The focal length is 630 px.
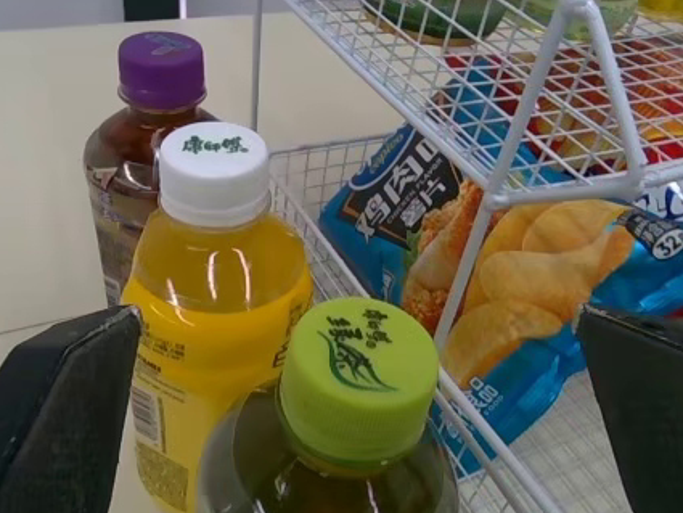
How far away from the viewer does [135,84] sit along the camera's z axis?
0.213 metres

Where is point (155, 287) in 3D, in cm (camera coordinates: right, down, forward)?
(-5.2, 0.9, 17.4)

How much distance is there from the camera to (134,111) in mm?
227

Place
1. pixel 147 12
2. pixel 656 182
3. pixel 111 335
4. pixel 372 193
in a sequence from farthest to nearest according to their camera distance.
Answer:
pixel 147 12
pixel 372 193
pixel 656 182
pixel 111 335

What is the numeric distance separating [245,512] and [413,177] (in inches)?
8.00

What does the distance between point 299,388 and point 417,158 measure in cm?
21.2

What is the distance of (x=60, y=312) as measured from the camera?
32.3cm

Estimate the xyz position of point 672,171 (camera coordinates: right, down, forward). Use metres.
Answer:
(0.072, -0.019, 0.141)

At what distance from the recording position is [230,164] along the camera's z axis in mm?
164

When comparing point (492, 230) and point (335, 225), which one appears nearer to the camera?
point (492, 230)

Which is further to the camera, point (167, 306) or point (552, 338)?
point (552, 338)

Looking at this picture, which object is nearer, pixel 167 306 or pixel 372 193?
pixel 167 306

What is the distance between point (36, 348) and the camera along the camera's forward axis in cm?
7.5

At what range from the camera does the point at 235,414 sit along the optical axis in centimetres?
14.3

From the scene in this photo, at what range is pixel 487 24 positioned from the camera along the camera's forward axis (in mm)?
242

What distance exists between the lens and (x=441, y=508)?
0.137m

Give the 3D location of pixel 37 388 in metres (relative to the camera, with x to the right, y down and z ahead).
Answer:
(-0.033, 0.014, 0.066)

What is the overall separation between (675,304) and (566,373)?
0.048 m

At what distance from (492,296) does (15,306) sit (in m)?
0.243

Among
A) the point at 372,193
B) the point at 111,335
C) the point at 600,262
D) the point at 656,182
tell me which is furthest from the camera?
the point at 372,193

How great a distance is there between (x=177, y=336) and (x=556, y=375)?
0.511 feet

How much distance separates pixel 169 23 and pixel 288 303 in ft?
1.800

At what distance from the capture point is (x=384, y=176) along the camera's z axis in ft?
1.073
